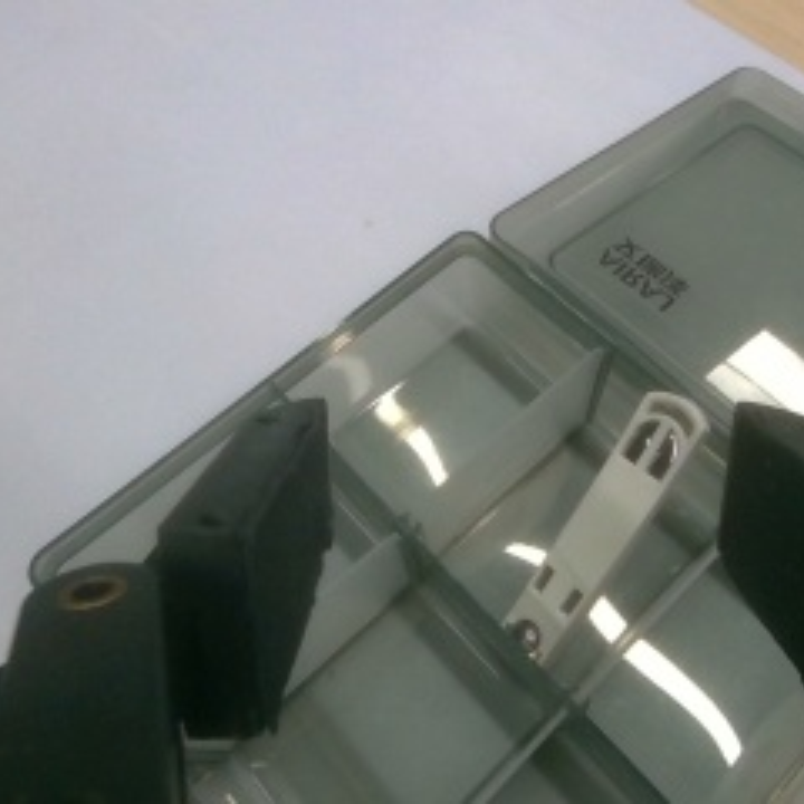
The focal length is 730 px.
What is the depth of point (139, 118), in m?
0.265
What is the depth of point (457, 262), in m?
0.192
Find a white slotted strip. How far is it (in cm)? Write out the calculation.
Location: (611, 510)
Edge pixels: (577, 506), (631, 540)
Size in pixels = sqrt((631 - 577)^2 + (540 - 506)^2) = 64 px
True size: about 1.4 cm
Depth = focal length * true size / size in pixels = 730 * 1.4 / 64 = 16.0 cm
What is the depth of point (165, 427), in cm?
21.1
